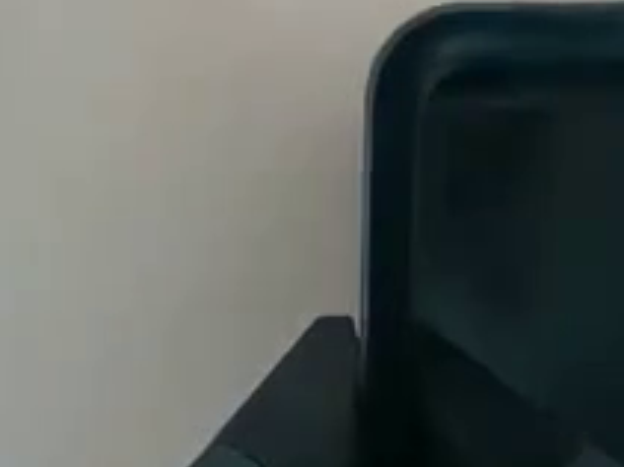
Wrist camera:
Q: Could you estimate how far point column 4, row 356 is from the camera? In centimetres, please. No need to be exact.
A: About 14 centimetres.
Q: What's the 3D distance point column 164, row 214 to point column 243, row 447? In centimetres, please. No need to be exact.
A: About 7 centimetres.
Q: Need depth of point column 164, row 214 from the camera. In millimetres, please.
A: About 139 millimetres.
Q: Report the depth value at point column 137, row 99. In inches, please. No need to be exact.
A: About 5 inches.
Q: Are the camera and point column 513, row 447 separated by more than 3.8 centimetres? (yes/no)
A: Yes.
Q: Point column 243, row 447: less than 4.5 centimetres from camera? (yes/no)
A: No.
